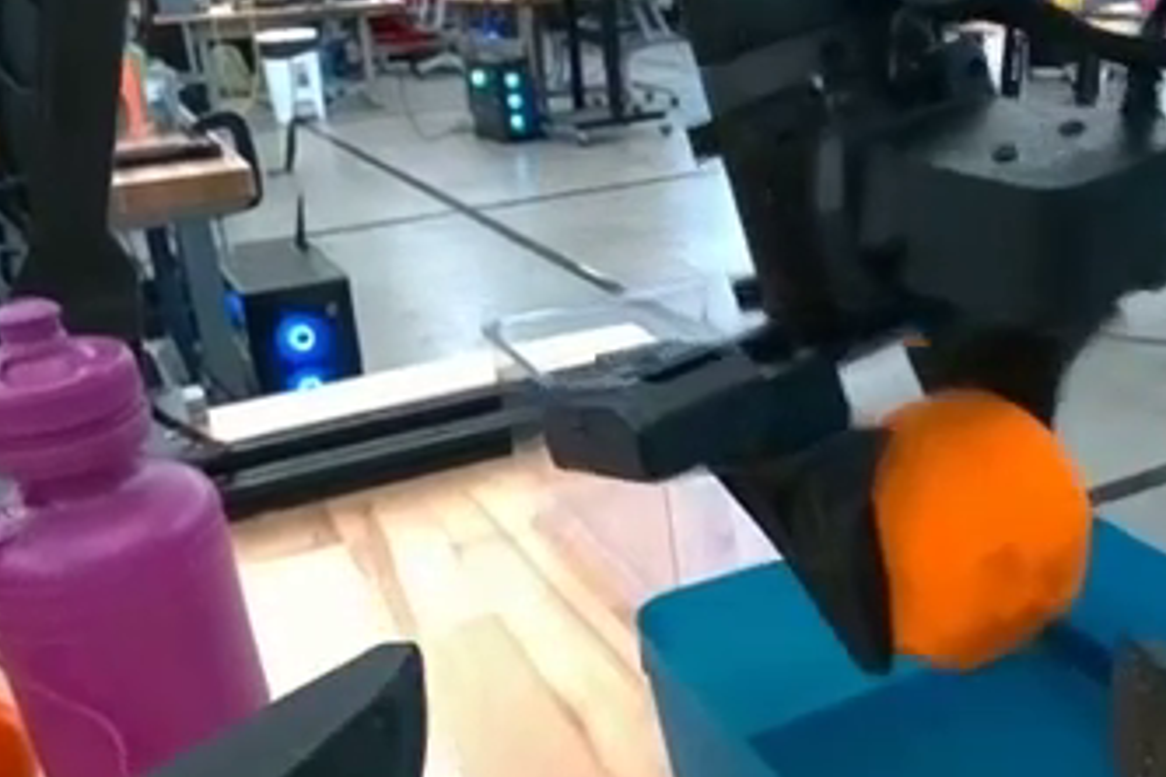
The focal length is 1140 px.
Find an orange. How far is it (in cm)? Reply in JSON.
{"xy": [978, 484], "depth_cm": 29.7}
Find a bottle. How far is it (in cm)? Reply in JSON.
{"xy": [99, 582], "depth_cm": 31.4}
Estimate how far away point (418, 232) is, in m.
4.675
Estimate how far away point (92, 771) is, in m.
0.332
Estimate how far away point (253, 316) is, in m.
2.402
